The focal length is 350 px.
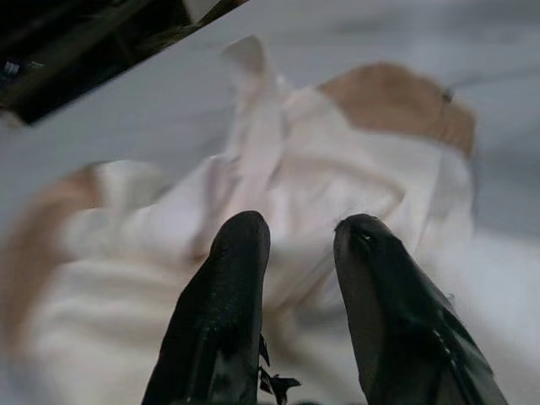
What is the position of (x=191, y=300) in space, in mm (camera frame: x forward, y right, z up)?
(65, -16, -19)

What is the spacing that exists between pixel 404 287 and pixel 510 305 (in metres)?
0.109

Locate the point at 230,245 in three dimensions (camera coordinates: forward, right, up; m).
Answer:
(0.078, -0.010, -0.010)

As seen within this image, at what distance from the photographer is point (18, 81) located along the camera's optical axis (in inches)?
38.27

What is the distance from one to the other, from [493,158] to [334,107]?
9.9 centimetres

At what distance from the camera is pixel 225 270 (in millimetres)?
70

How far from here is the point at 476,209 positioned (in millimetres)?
181

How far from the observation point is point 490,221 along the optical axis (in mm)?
173

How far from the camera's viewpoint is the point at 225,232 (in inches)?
3.36

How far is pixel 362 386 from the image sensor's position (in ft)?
0.236

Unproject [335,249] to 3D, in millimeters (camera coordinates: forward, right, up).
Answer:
(101, 18, -14)

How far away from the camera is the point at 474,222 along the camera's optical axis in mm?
175

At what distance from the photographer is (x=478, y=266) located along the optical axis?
15.8cm

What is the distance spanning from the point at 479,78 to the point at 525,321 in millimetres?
196

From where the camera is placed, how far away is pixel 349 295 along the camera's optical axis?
0.084 m

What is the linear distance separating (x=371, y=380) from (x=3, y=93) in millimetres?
1206
